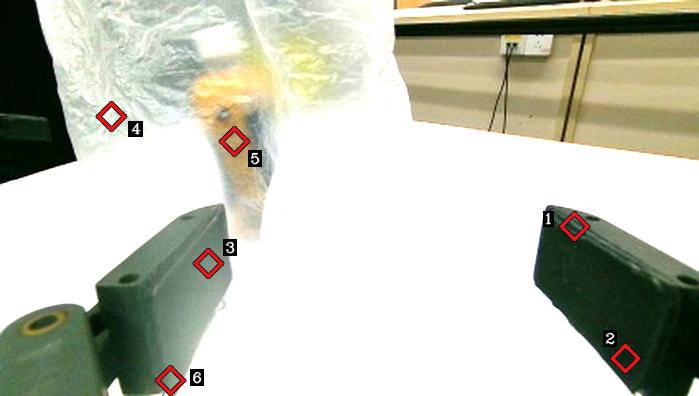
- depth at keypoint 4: 295 millimetres.
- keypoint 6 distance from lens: 68 millimetres.
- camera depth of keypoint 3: 84 millimetres.
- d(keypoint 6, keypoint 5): 218 millimetres.
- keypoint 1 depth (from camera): 82 millimetres.
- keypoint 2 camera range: 69 millimetres.
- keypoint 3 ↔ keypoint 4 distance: 280 millimetres.
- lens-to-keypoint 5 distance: 266 millimetres.
